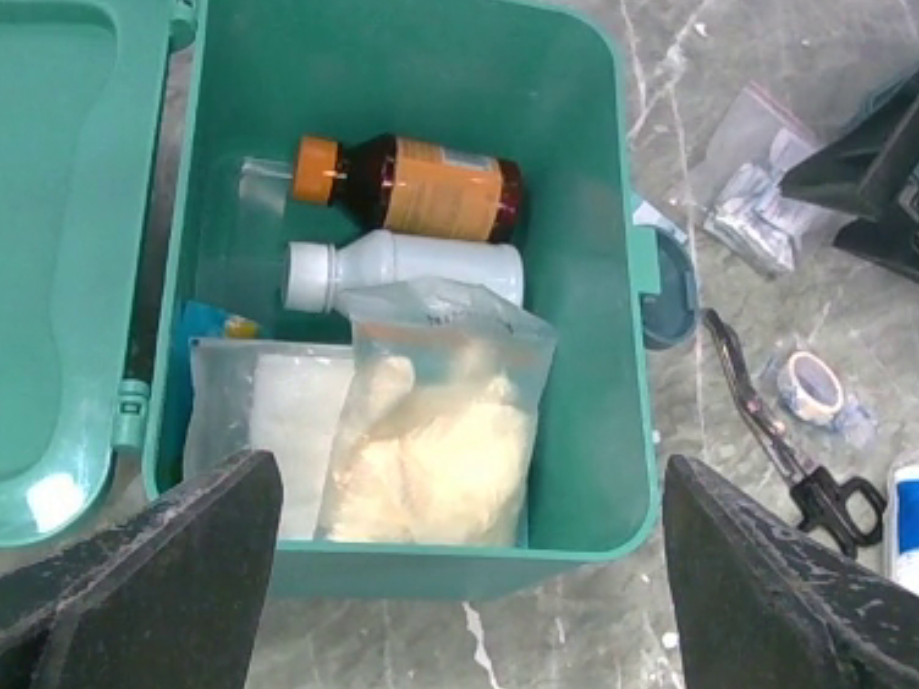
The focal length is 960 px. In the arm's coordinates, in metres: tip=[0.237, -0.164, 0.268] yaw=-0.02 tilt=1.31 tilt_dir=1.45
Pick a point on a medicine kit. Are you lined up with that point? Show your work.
Medicine kit: pixel (592, 138)
Going straight down, the gripper lands at: (287, 668)
Offset right in the image ≈ 0.086 m
Offset up in the image ≈ 0.195 m
Image right, in the arm's axes = (cos(yaw), sin(yaw)) = (cos(-0.02), sin(-0.02)) = (1.000, -0.020)
Image up, in the arm's axes = (-sin(yaw), cos(yaw)) = (0.020, 1.000)
Move = offset right * image right + offset up * image up = 0.086 * (1.000, -0.020) + 0.195 * (0.020, 1.000) = (0.090, 0.193) m
New position = tip + move = (0.237, -0.164) + (0.090, 0.193) = (0.327, 0.029) m
Length of the move = sqrt(0.090^2 + 0.193^2) = 0.213 m
Lined up (within 0.02 m)? 0.213 >= 0.02, so no
